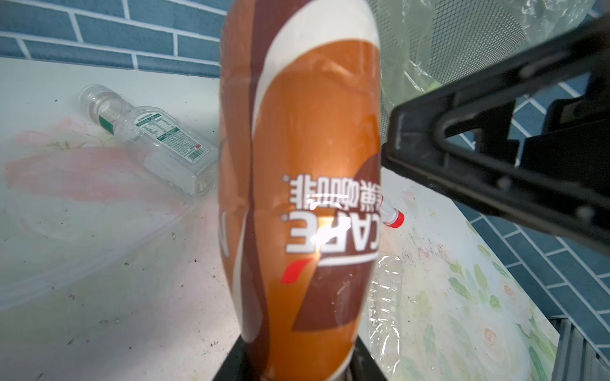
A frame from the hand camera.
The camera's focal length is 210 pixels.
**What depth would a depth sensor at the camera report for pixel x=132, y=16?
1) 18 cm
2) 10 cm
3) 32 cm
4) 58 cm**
3)

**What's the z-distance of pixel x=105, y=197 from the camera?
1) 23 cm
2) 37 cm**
1)

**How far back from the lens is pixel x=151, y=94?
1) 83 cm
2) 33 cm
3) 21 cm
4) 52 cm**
2)

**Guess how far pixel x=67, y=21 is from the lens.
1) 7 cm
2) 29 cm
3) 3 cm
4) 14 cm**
2)

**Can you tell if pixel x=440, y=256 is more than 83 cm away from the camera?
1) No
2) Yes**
1)

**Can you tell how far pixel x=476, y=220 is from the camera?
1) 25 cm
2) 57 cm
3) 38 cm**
2)

